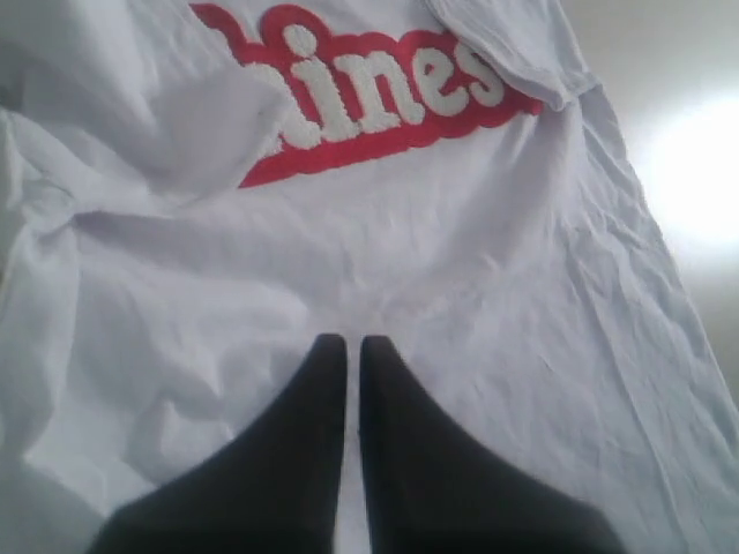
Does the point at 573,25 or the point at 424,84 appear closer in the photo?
the point at 424,84

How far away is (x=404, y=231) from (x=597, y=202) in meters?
0.178

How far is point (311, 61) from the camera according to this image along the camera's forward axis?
11.37 inches

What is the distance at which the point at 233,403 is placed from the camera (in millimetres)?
217

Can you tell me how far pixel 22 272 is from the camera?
0.522 ft

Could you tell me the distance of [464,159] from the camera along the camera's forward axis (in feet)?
1.090

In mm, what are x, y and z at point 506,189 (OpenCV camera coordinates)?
(84, -37, 343)

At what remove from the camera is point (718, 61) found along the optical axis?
1.950 feet

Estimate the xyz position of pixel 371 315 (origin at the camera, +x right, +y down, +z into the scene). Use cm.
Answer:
(0.2, 3.0, 26.4)

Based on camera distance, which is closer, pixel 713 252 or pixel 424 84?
pixel 424 84

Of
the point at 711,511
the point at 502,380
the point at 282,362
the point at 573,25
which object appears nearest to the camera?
the point at 282,362

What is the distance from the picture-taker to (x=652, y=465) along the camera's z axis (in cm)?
35.0

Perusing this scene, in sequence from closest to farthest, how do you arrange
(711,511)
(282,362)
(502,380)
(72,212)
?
1. (72,212)
2. (282,362)
3. (502,380)
4. (711,511)

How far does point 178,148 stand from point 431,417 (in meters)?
0.179

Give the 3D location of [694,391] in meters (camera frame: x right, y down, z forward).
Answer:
(0.226, 0.097, 0.396)

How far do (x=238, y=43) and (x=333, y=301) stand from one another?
129 millimetres

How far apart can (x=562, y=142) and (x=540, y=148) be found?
0.067 ft

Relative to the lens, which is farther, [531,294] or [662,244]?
[662,244]

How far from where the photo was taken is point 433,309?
0.285 m

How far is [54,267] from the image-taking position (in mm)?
166

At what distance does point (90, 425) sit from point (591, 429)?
26.7cm

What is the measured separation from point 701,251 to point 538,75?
0.702ft

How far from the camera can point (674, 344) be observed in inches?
15.69
